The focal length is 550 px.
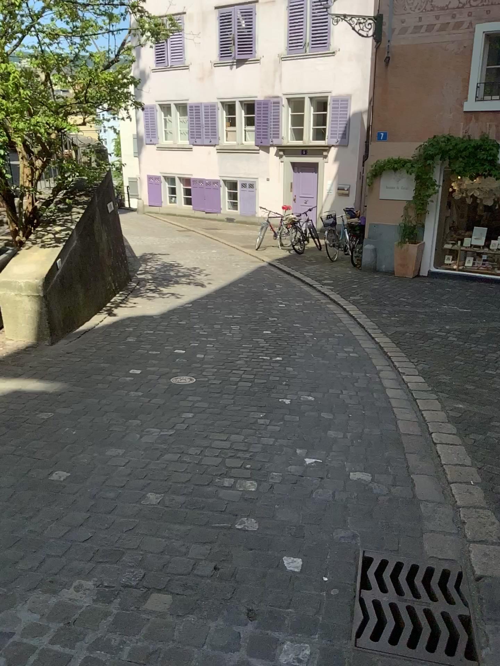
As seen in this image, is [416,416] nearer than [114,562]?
No

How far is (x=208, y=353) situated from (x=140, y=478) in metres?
2.37

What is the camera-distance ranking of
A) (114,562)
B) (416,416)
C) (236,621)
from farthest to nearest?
(416,416) > (114,562) > (236,621)

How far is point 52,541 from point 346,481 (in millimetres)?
1354

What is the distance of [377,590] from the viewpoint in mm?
1967

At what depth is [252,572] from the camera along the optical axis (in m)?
2.02

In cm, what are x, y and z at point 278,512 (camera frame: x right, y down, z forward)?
(12, 79, 241)

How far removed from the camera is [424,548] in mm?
2174

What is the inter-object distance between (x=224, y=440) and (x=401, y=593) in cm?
141

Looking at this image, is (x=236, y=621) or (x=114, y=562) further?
(x=114, y=562)

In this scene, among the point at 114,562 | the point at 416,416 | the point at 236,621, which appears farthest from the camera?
the point at 416,416

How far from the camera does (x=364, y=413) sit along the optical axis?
3637mm

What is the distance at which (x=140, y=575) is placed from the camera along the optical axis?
1.99 m

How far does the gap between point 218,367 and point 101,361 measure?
3.25ft

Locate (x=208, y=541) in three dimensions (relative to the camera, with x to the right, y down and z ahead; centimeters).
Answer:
(-17, 84, 220)

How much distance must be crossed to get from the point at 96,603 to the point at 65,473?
983 millimetres

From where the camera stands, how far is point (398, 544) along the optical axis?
2209 millimetres

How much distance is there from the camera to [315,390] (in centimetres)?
409

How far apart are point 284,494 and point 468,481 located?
899 millimetres

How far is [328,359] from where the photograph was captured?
16.3 ft

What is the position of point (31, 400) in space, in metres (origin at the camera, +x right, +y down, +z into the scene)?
(-1.46, 0.46, 3.68)

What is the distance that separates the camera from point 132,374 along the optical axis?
14.2ft
